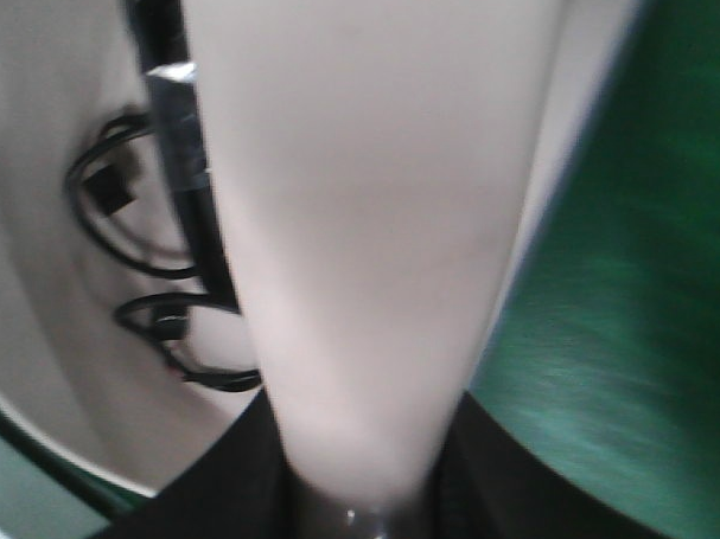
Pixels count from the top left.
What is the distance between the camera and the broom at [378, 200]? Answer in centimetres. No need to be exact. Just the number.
7

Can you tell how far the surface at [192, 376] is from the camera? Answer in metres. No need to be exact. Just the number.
0.23

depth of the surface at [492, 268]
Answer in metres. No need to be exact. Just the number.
0.08

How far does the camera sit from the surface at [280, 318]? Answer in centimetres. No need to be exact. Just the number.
8

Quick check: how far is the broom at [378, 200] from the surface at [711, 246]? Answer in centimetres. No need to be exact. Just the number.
16

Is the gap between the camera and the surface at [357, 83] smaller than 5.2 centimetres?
no

